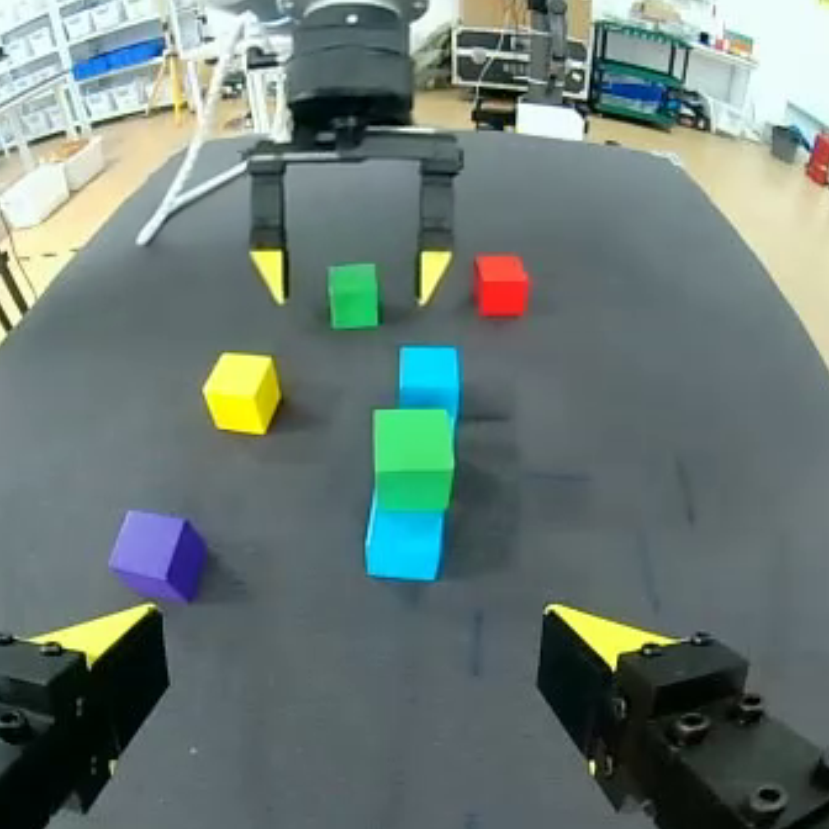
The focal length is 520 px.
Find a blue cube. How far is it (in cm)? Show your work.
Pixel: (400, 536)
Edges: (366, 536), (442, 545)
Apparent size = sqrt((442 - 366)^2 + (545 - 536)^2) = 77 px
Physical size: about 3.1 cm
Distance = focal length * physical size / apparent size = 520 * 3.1 / 77 = 20.9 cm
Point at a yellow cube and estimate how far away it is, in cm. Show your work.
Pixel: (243, 386)
Edges: (203, 393), (280, 393)
Apparent size = 280 - 203 = 77 px
Physical size: about 4.2 cm
Distance = focal length * physical size / apparent size = 520 * 4.2 / 77 = 28.4 cm
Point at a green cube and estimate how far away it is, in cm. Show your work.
Pixel: (413, 437)
Edges: (413, 410), (413, 509)
Apparent size = 509 - 410 = 99 px
Physical size: about 3.9 cm
Distance = focal length * physical size / apparent size = 520 * 3.9 / 99 = 20.5 cm
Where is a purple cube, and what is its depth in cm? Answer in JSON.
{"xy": [161, 553], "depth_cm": 20.2}
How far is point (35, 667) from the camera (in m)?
0.061
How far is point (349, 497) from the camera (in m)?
0.253
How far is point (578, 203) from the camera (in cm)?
44.4
